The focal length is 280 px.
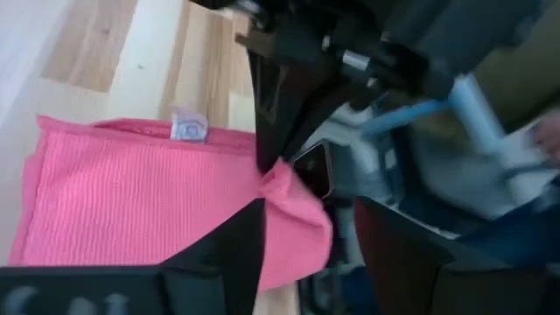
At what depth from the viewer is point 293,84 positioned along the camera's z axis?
14.4 cm

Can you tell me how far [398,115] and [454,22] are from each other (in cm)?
83.5

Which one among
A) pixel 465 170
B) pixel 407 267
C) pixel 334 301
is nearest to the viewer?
pixel 407 267

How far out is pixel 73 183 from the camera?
140 mm

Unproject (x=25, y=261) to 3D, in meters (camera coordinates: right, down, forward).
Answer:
(-0.115, 0.045, 0.126)

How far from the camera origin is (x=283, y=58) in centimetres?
12.5

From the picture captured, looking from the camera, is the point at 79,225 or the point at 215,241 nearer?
the point at 215,241

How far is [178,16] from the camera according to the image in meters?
0.264

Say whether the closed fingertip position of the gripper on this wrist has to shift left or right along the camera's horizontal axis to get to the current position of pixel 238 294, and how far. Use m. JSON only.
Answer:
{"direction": "left", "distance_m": 0.020}

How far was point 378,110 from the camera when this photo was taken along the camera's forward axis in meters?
1.009

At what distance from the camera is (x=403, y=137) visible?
0.875m

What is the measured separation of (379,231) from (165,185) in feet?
0.397

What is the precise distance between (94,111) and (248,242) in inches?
6.59

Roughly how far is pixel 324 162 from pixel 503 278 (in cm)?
16.0

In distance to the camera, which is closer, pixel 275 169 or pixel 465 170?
pixel 275 169

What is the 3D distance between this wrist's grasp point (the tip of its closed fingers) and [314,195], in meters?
0.092

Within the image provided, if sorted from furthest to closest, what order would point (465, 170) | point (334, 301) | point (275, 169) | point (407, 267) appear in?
point (465, 170)
point (334, 301)
point (275, 169)
point (407, 267)

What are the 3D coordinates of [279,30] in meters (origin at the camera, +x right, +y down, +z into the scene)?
(-0.001, -0.057, 0.122)

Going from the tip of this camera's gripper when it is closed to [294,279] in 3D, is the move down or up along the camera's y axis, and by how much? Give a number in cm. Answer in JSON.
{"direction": "down", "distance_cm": 5.3}

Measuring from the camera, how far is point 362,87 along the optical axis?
14.8cm

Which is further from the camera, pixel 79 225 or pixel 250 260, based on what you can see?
pixel 79 225

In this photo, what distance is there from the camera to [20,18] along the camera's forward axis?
0.619 ft

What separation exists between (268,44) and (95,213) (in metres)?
0.117

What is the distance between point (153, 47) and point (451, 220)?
0.914 metres

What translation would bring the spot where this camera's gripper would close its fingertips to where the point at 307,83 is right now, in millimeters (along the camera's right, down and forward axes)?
(3, -58, 35)

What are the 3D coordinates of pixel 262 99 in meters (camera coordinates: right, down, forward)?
(-0.012, -0.036, 0.168)

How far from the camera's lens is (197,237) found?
0.509ft
